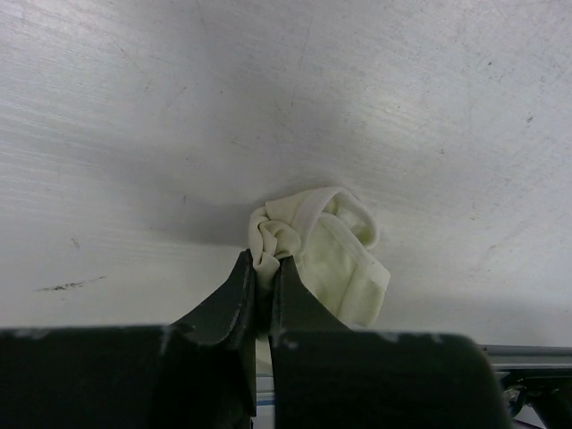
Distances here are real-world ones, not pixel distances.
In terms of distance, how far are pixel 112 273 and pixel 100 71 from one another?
91mm

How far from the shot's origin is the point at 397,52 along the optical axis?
0.110 meters

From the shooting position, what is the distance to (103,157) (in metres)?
0.116

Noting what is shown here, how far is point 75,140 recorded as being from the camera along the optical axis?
0.110 meters

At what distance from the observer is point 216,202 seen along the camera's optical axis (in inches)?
5.45

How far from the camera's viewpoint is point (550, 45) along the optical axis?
0.390 feet

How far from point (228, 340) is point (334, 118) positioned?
0.087m

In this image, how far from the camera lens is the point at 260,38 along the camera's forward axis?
0.100m

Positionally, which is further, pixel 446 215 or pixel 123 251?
pixel 446 215

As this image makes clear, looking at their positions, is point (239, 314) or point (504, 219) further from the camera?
point (504, 219)

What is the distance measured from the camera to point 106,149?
11.4 cm

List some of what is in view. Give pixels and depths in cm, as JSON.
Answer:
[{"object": "white desk", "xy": [179, 107], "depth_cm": 10.9}, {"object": "pale yellow-green underwear", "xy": [335, 255], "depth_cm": 16.3}]

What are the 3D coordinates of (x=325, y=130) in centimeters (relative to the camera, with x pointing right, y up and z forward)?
(1.5, 3.1, 12.6)

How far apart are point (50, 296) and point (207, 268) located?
2.80 inches

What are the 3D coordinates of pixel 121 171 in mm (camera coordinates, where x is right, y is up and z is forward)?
(-56, 16, 121)

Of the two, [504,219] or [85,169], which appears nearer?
[85,169]

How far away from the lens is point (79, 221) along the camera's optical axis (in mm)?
132

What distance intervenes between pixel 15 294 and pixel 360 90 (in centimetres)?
16.6
